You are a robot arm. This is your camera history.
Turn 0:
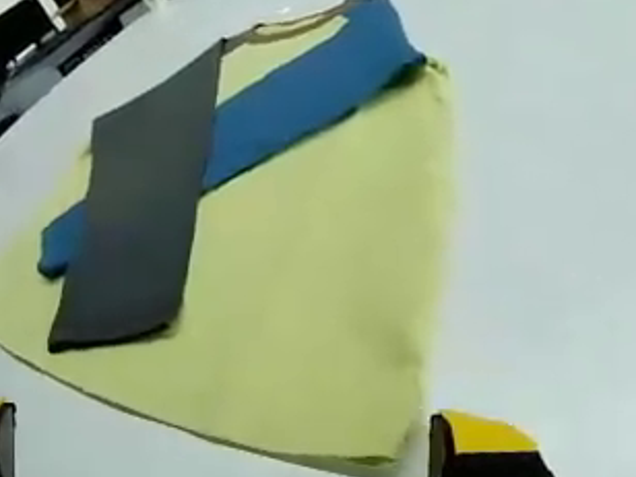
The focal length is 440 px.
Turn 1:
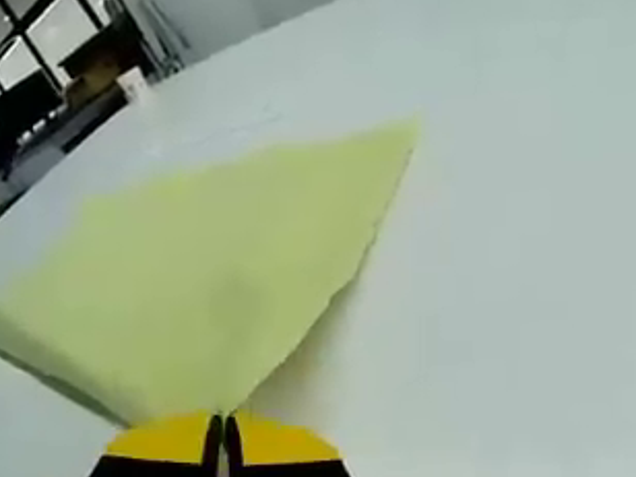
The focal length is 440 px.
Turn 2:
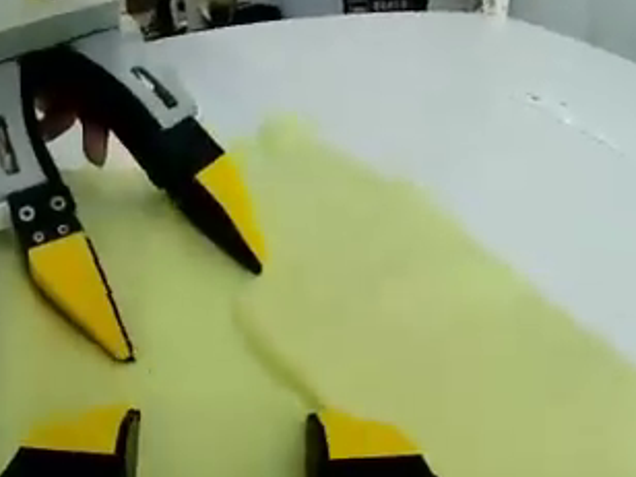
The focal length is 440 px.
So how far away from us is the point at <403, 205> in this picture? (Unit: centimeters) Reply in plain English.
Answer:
Close to 23.0 cm.
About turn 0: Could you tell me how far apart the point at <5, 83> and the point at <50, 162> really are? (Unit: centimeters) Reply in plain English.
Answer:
Roughly 234.1 cm.
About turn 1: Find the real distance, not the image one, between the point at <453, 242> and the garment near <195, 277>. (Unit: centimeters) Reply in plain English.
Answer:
About 14.3 cm, straight-line.
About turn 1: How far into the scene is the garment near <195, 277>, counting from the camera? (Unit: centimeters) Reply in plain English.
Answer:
The camera is 24.4 cm from the garment near <195, 277>.
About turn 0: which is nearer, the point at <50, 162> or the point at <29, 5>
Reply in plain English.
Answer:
The point at <50, 162> is nearer the lens.
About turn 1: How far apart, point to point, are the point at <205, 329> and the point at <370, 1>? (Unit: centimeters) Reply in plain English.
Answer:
72.1 cm
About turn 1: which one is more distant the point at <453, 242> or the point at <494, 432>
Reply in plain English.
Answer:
Looks like the point at <453, 242>.
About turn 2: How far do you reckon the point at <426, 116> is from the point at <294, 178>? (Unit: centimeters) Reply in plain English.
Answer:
Estimated: 15.7 cm.
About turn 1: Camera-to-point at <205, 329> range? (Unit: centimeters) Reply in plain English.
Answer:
It's 20.2 cm away.
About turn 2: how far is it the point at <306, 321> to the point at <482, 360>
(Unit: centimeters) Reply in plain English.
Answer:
~6.9 cm
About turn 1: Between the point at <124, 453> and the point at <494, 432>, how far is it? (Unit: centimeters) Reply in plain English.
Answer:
About 10.6 cm apart.
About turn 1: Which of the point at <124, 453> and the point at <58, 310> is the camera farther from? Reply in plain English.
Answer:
I'd go with the point at <58, 310>.
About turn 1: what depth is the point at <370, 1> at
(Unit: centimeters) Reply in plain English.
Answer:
Estimated at 72.0 cm.
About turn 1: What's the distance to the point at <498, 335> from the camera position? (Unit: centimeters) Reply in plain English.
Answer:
It's 14.7 cm away.
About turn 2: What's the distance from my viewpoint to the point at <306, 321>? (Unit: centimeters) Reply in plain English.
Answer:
The camera is 16.3 cm from the point at <306, 321>.
